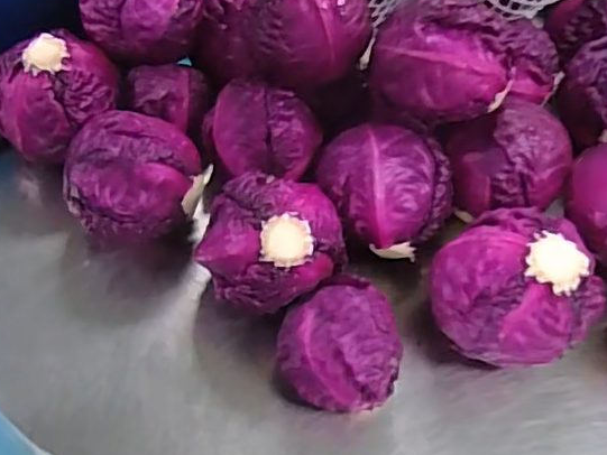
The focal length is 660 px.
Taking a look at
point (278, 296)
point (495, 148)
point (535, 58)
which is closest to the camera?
point (278, 296)

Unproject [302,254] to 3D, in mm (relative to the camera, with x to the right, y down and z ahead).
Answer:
(-2, 20, 503)

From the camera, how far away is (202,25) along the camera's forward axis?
62.8 cm

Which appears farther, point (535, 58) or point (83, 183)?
point (535, 58)

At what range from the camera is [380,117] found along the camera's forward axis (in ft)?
1.89

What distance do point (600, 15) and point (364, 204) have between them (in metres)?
0.36

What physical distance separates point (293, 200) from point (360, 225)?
75 mm

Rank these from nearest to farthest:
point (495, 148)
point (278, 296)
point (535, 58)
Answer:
point (278, 296) < point (495, 148) < point (535, 58)

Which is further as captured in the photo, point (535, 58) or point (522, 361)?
point (535, 58)

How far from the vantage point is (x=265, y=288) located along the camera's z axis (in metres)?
0.51

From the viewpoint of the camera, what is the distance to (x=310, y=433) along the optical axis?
524 millimetres

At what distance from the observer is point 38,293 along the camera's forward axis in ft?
1.88

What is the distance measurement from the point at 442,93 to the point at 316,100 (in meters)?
0.14

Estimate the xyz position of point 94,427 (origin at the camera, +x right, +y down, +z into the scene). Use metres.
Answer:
(-0.161, 0.154, 0.506)

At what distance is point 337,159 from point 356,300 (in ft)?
0.44

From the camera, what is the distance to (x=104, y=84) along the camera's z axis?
0.61 meters

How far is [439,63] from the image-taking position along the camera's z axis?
51.6 cm

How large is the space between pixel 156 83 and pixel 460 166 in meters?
0.28

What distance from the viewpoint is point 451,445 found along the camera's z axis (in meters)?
0.54

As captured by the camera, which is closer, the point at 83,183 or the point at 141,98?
the point at 83,183

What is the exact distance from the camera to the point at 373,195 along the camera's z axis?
1.807 feet

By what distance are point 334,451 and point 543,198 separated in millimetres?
275

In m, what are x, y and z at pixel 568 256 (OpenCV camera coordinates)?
(0.188, 0.019, 0.498)
